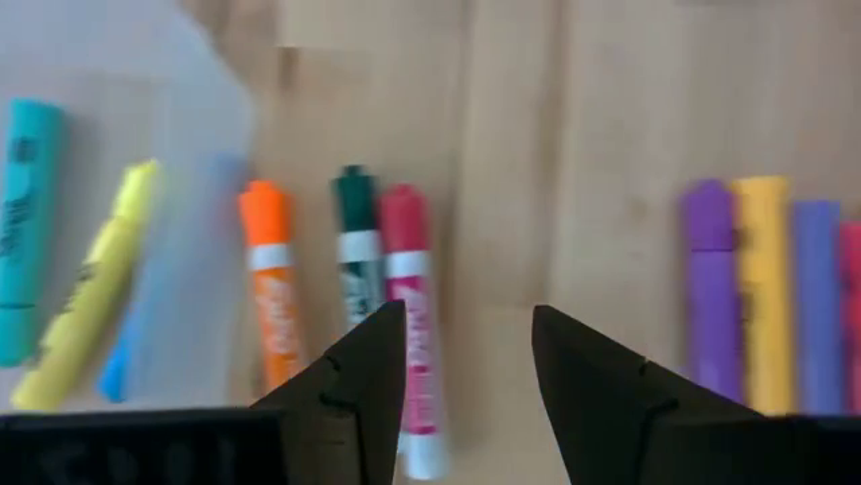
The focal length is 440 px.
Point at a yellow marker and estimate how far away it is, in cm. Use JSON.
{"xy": [73, 334], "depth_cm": 18.6}
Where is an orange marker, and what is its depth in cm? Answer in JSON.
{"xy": [264, 204], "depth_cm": 18.6}
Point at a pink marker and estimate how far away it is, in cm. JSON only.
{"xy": [401, 204], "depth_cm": 18.0}
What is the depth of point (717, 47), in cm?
18.4
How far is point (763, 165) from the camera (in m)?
0.18
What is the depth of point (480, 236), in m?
0.19
